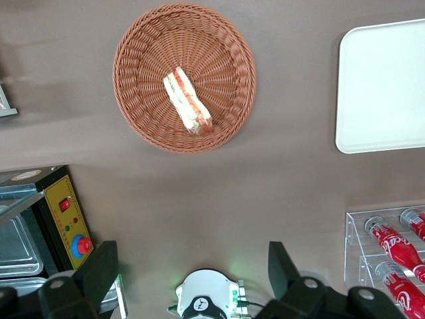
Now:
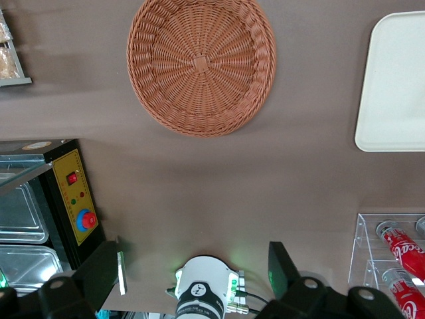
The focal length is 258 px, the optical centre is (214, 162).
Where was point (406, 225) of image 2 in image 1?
[391, 219]
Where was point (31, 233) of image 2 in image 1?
[24, 265]
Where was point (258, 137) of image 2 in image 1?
[246, 149]
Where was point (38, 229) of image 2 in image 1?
[31, 260]
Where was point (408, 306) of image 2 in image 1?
[401, 296]
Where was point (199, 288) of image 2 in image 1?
[201, 303]
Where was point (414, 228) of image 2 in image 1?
[399, 222]
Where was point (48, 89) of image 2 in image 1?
[34, 118]
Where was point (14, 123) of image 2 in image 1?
[1, 155]
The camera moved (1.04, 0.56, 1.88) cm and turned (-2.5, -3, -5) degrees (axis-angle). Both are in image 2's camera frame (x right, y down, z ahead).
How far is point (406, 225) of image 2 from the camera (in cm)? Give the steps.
In image 1: (391, 219)
Lens distortion: small
With the camera's turn undone = (391, 219) rotated by (2.5, 3, 5) degrees = (404, 225)
Parallax in x = 404 - 406 = -2 px, too small to triangulate
Estimated depth ≈ 62.3 cm
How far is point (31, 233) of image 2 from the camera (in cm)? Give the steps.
In image 1: (24, 265)
Lens distortion: small
With the camera's turn undone = (24, 265) rotated by (2.5, 3, 5) degrees = (39, 233)
Parallax in x = 39 - 31 = 8 px, too small to triangulate
Estimated depth ≈ 66.3 cm
